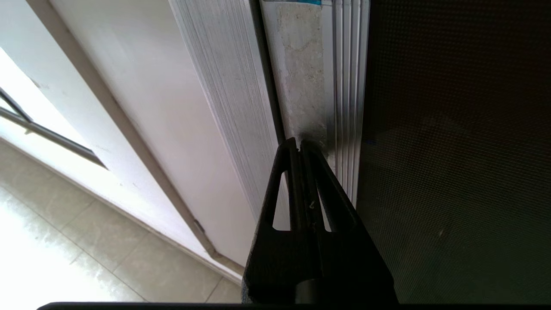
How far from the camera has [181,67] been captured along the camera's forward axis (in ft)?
1.52

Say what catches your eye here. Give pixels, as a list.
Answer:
- door glass (451, 150)

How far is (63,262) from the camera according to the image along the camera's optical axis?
5.528ft

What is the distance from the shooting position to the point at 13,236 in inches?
75.04

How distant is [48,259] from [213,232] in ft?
4.40

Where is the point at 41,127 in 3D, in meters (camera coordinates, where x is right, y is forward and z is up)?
(-1.423, 1.691, 0.171)

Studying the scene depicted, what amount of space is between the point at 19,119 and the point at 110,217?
0.88 meters

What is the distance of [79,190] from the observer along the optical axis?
2.09 metres

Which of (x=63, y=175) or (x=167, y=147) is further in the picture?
(x=63, y=175)

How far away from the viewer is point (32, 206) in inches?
81.57

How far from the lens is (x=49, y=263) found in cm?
169.9

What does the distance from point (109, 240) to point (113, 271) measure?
22.6cm

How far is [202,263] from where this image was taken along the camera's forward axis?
146.9 centimetres

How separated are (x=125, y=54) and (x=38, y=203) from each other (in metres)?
2.22

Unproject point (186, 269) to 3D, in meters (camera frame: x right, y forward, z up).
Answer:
(-0.482, 1.499, -0.610)

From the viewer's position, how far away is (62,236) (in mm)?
1822

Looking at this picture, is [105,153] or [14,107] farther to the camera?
[14,107]

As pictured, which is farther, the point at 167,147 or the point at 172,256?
the point at 172,256
